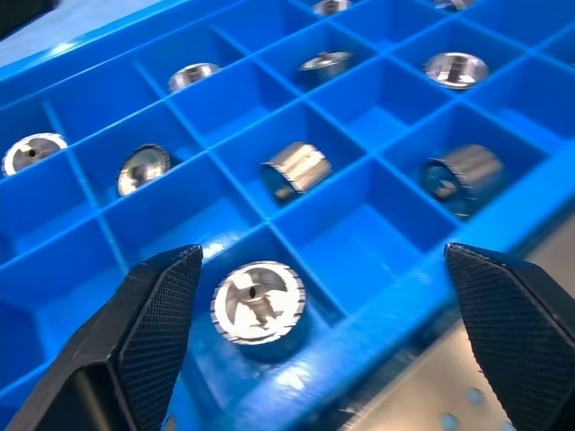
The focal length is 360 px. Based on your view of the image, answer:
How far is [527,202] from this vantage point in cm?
12.6

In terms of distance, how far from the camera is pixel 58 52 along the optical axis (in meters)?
0.194

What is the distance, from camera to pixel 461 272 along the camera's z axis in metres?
0.094

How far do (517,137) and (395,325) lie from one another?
11.1cm

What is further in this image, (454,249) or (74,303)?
(74,303)

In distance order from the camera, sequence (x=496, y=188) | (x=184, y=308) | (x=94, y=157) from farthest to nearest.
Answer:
(x=94, y=157) > (x=496, y=188) > (x=184, y=308)

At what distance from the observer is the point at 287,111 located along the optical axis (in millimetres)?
182

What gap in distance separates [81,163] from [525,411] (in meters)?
0.203

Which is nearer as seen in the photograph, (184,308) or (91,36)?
(184,308)

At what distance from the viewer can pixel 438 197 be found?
16.3cm

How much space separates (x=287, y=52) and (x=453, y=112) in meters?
0.105

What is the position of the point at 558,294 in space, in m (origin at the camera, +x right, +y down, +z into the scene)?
(0.054, 0.015, 0.068)

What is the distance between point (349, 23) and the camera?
228 millimetres

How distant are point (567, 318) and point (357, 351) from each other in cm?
5.1

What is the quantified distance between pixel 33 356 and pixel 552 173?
225mm

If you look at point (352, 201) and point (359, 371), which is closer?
point (359, 371)

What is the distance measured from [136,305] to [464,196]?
0.137 metres

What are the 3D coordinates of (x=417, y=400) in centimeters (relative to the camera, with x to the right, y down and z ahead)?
(6.0, 8.1, 15.4)

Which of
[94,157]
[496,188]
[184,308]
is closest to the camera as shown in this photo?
[184,308]

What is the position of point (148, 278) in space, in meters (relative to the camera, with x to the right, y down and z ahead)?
(-0.028, 0.013, 0.075)

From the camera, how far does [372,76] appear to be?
0.662 ft

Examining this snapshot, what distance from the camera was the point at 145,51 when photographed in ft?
0.710

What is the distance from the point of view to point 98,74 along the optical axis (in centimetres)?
20.8
